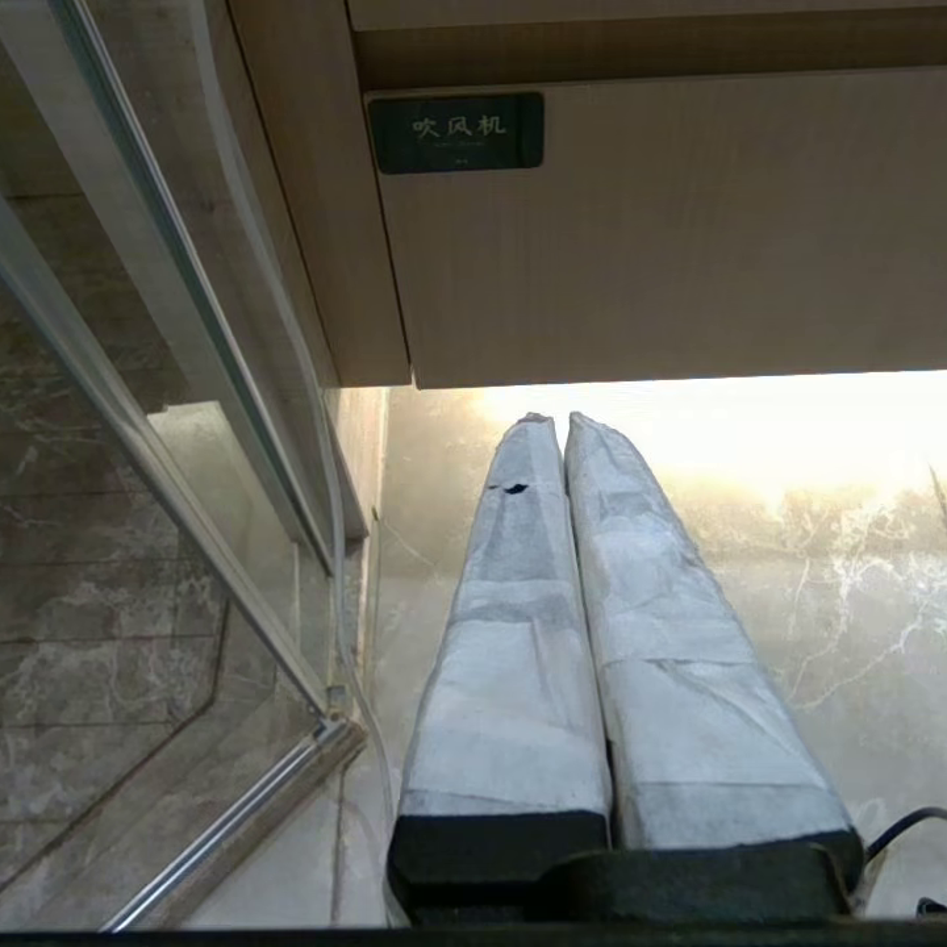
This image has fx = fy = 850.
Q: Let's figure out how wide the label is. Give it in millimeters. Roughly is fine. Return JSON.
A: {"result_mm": 42}
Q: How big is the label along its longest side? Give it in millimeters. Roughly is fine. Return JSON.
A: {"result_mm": 94}
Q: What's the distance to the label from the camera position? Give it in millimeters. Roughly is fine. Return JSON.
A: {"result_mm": 461}
